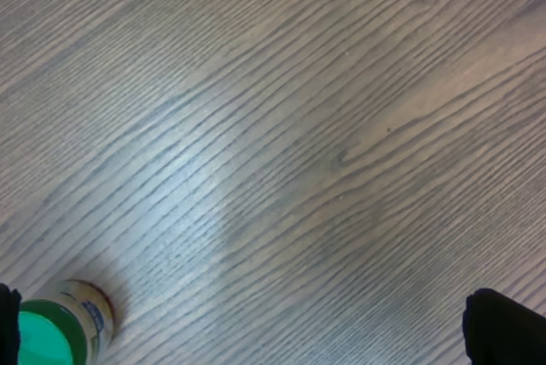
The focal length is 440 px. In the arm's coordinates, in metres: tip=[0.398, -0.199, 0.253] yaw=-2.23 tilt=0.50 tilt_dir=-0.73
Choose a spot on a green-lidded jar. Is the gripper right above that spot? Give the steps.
Green-lidded jar: pixel (67, 317)
Spot straight below the gripper: (241, 215)
Error right in the picture ≈ -0.109 m
Error up in the picture ≈ -0.058 m
Picture right, in the arm's axes = (cos(yaw), sin(yaw)) = (cos(-2.23), sin(-2.23)) = (-0.612, -0.790)
Picture up, in the arm's axes = (-sin(yaw), cos(yaw)) = (0.790, -0.612)
Move = error right × picture right + error up × picture up = -0.109 × (-0.612, -0.790) + (-0.058) × (0.790, -0.612) = (0.021, 0.122) m
New position = tip + move = (0.398, -0.199) + (0.021, 0.122) = (0.419, -0.077) m
Length of the move = √(0.021² + 0.122²) = 0.124 m
Lined up (within 0.02 m)? 0.124 ≥ 0.02, so no
